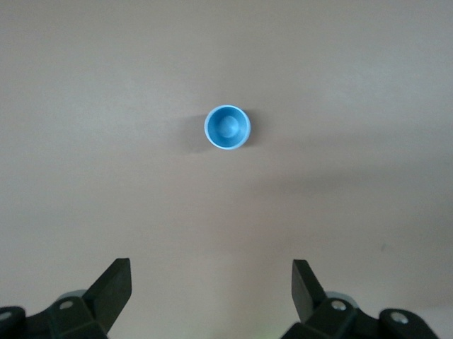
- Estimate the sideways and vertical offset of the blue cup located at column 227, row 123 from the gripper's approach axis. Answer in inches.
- The in-plane displacement from the gripper axis to the blue cup located at column 227, row 123 amounts to 0.3 in to the right and 5.0 in up.
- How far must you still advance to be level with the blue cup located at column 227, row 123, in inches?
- Moving straight along its axis, the tool tip reaches the level of the blue cup located at column 227, row 123 after 16.2 in.
